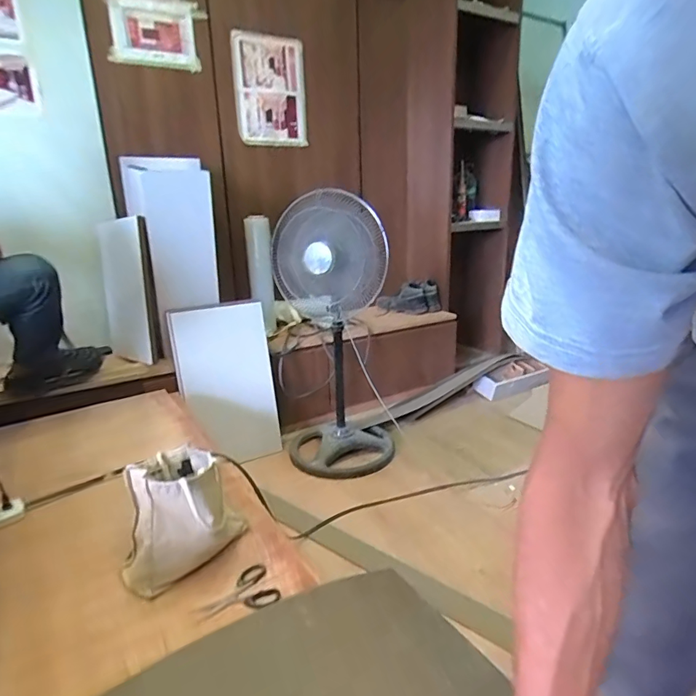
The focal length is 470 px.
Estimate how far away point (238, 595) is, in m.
0.718
